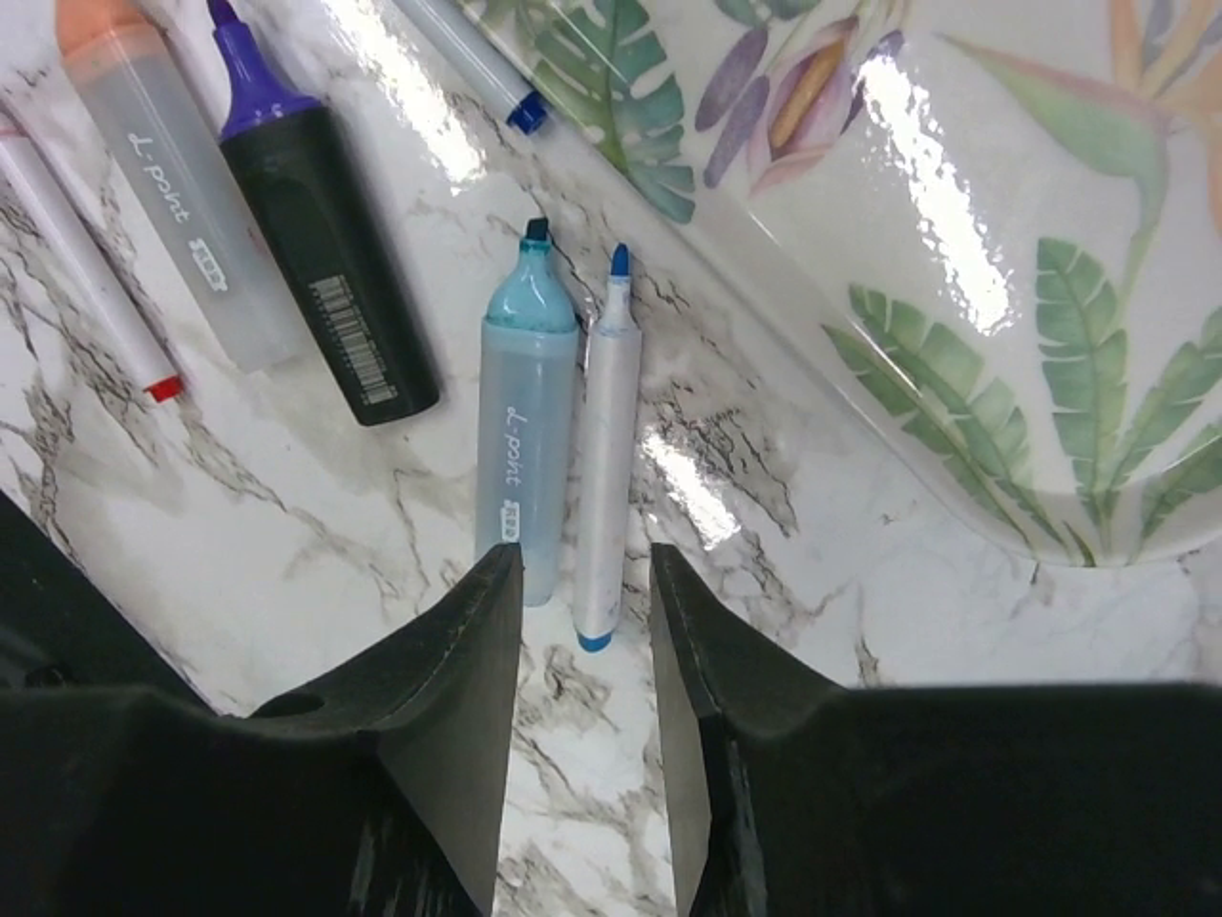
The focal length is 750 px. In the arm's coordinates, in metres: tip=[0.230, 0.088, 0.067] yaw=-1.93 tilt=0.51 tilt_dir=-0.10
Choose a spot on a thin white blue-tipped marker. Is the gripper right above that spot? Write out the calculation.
Thin white blue-tipped marker: at (602, 451)
Where the gripper would land: (619, 463)
Offset right in the image ≈ -0.004 m
Offset up in the image ≈ 0.003 m
Image right, in the arm's axes = (cos(yaw), sin(yaw)) = (cos(-1.93), sin(-1.93)) = (-0.352, -0.936)
Image up, in the arm's axes = (-sin(yaw), cos(yaw)) = (0.936, -0.352)
Move = offset right × image right + offset up × image up = -0.004 × (-0.352, -0.936) + 0.003 × (0.936, -0.352) = (0.004, 0.003) m
Target = tip + move = (0.230, 0.088) + (0.004, 0.003) = (0.234, 0.091) m
Distance to move = √(0.004² + 0.003²) = 0.005 m
Lined up (within 0.02 m)? 0.005 < 0.02, so yes
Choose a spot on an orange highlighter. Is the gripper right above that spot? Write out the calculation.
Orange highlighter: at (163, 153)
Where the gripper would land: (619, 463)
Offset right in the image ≈ -0.103 m
Offset up in the image ≈ 0.077 m
Image right, in the arm's axes = (cos(yaw), sin(yaw)) = (cos(-1.93), sin(-1.93)) = (-0.352, -0.936)
Image up, in the arm's axes = (-sin(yaw), cos(yaw)) = (0.936, -0.352)
Move = offset right × image right + offset up × image up = -0.103 × (-0.352, -0.936) + 0.077 × (0.936, -0.352) = (0.108, 0.069) m
Target = tip + move = (0.230, 0.088) + (0.108, 0.069) = (0.338, 0.157) m
Distance to move = √(0.108² + 0.069²) = 0.128 m
Lined up (within 0.02 m)? 0.128 ≥ 0.02, so no
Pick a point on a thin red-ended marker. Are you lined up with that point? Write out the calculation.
Thin red-ended marker: at (84, 249)
Where the gripper would land: (619, 463)
Offset right in the image ≈ -0.139 m
Offset up in the image ≈ 0.055 m
Image right, in the arm's axes = (cos(yaw), sin(yaw)) = (cos(-1.93), sin(-1.93)) = (-0.352, -0.936)
Image up, in the arm's axes = (-sin(yaw), cos(yaw)) = (0.936, -0.352)
Move = offset right × image right + offset up × image up = -0.139 × (-0.352, -0.936) + 0.055 × (0.936, -0.352) = (0.100, 0.111) m
Target = tip + move = (0.230, 0.088) + (0.100, 0.111) = (0.330, 0.199) m
Distance to move = √(0.100² + 0.111²) = 0.149 m
Lined up (within 0.02 m)? 0.149 ≥ 0.02, so no
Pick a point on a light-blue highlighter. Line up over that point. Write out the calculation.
Light-blue highlighter: at (522, 411)
Where the gripper would land: (619, 463)
Offset right in the image ≈ -0.022 m
Offset up in the image ≈ 0.016 m
Image right, in the arm's axes = (cos(yaw), sin(yaw)) = (cos(-1.93), sin(-1.93)) = (-0.352, -0.936)
Image up, in the arm's axes = (-sin(yaw), cos(yaw)) = (0.936, -0.352)
Move = offset right × image right + offset up × image up = -0.022 × (-0.352, -0.936) + 0.016 × (0.936, -0.352) = (0.023, 0.015) m
Target = tip + move = (0.230, 0.088) + (0.023, 0.015) = (0.253, 0.103) m
Distance to move = √(0.023² + 0.015²) = 0.027 m
Lined up before the move (within 0.02 m)? 0.027 ≥ 0.02, so no
